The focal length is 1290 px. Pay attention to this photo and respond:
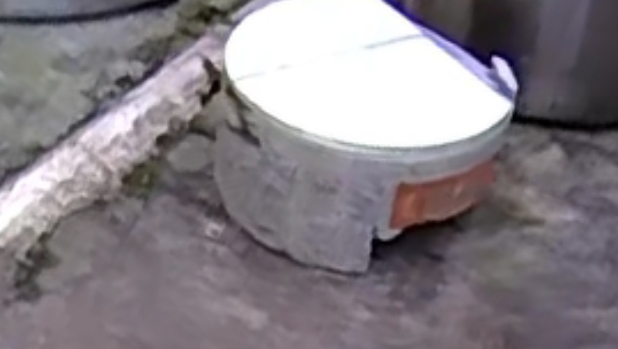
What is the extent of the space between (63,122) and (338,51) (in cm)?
37.0

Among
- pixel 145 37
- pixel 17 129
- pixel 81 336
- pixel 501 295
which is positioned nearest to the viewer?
pixel 81 336

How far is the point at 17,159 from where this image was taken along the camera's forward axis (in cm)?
147.0

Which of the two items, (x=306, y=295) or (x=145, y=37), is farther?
(x=145, y=37)

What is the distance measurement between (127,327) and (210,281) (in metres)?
0.109

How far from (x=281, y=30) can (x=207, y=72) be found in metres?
0.310

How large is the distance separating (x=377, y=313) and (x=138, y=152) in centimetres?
37.0

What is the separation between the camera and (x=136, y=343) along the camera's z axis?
1.212 meters

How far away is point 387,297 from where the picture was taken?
4.319 ft

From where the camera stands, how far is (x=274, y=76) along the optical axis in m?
1.342

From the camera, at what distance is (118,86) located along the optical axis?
163.1cm

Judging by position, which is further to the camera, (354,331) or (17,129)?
(17,129)

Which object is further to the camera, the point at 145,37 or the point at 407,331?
the point at 145,37

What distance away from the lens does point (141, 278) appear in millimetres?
1292

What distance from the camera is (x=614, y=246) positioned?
1446 millimetres

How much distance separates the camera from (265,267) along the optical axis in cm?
132.9

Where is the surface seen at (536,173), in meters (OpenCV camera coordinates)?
(0.265, -0.002, 1.566)

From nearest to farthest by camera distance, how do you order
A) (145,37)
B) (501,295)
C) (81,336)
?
(81,336) → (501,295) → (145,37)

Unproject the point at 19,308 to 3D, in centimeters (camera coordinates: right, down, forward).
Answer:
(-27.7, 13.0, 122.1)

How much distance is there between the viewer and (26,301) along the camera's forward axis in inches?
48.54

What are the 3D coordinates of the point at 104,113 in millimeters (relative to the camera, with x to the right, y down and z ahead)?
(-250, -74, 1570)

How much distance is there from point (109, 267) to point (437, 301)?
0.333 meters

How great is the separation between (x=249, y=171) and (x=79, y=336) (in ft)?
0.816
